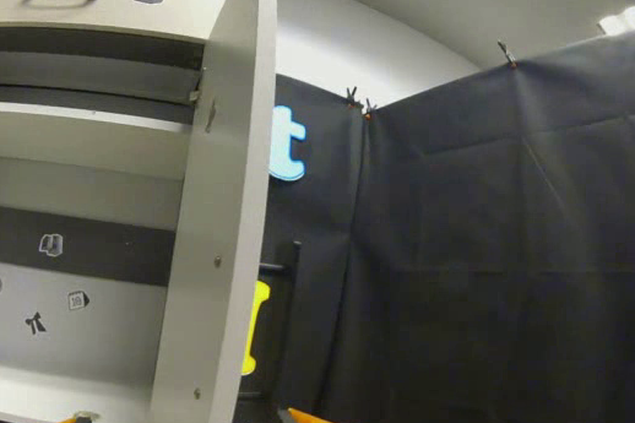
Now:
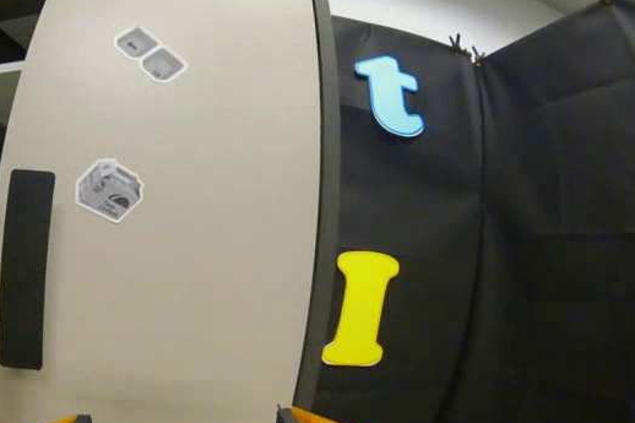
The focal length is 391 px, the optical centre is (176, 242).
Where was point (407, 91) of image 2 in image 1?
[295, 139]
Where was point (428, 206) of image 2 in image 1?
[300, 240]
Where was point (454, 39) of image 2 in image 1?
[350, 92]
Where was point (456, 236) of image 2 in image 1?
[324, 266]
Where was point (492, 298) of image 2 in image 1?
[355, 321]
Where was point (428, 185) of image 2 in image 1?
[302, 222]
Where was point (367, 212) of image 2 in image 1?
hidden
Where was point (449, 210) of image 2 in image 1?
[319, 244]
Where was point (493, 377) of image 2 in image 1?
[358, 388]
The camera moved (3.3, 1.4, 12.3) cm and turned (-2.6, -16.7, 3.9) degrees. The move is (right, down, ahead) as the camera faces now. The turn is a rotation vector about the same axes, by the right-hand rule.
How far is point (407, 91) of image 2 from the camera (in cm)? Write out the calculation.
Same point in image 1: (295, 139)
Lens distortion: too large to triangulate
Estimated depth: about 86.1 cm
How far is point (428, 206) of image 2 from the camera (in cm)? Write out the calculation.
Same point in image 1: (300, 240)
Lens distortion: too large to triangulate
Estimated depth: about 84.8 cm
